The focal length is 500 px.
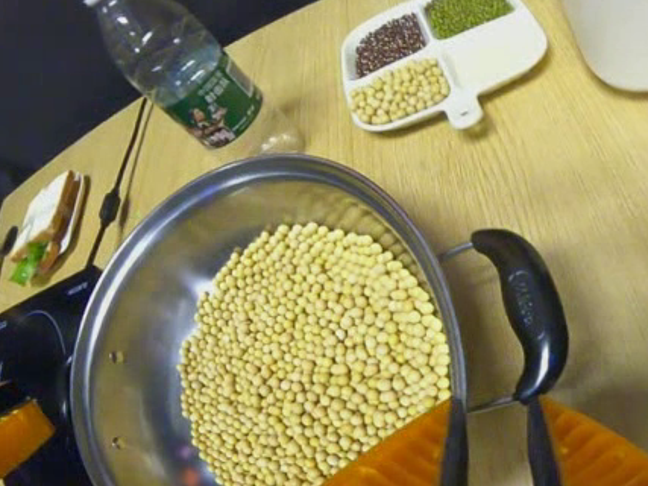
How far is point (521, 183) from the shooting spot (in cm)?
27.2

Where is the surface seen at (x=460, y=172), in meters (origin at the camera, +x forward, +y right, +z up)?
(0.299, 0.084, 0.050)

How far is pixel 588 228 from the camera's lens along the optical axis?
0.23 m

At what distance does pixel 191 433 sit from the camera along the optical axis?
30.2 centimetres

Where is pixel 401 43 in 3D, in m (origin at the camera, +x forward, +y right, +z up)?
(0.388, 0.057, 0.190)

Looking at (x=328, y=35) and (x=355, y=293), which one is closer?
(x=355, y=293)

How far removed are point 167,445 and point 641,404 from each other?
0.934 feet

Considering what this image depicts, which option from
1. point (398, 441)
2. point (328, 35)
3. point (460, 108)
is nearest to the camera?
point (398, 441)

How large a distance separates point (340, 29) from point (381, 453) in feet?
1.57

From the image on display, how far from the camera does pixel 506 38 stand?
1.065ft

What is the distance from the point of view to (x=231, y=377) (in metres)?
0.30

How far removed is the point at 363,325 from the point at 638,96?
0.23 meters

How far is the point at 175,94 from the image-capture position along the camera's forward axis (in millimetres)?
310

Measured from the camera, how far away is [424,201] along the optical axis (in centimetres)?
30.3

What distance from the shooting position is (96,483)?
250 millimetres

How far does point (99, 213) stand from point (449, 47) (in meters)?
0.42

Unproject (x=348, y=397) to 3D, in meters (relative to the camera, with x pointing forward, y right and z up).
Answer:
(0.248, 0.009, -0.089)

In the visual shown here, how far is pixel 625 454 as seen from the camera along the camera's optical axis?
0.309 feet

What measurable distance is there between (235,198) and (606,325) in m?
0.23

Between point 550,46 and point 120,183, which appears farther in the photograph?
point 120,183

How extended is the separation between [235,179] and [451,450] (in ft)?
0.76

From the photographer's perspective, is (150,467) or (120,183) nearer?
(150,467)

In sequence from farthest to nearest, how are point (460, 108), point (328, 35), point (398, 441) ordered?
point (328, 35)
point (460, 108)
point (398, 441)
